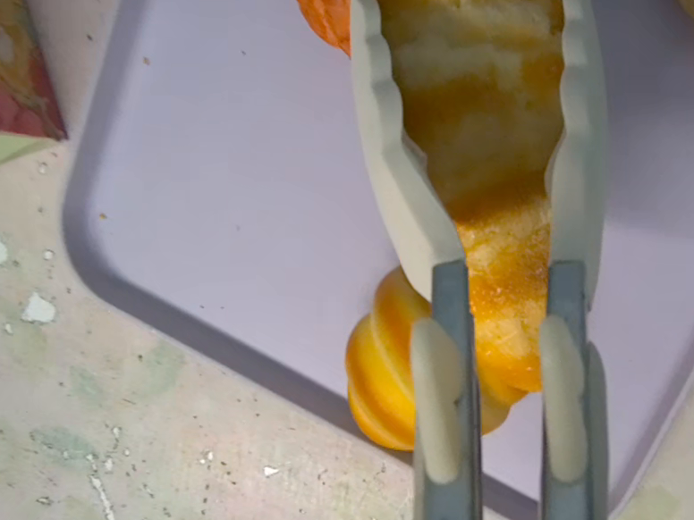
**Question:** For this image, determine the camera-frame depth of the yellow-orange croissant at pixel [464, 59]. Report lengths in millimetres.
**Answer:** 135 millimetres

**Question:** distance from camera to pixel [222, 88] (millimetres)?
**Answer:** 285 millimetres

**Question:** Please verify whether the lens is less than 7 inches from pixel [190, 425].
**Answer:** No

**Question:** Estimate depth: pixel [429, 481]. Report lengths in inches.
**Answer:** 3 inches

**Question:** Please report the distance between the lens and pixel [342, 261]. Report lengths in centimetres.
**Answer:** 27 centimetres

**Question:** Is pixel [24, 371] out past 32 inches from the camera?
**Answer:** No

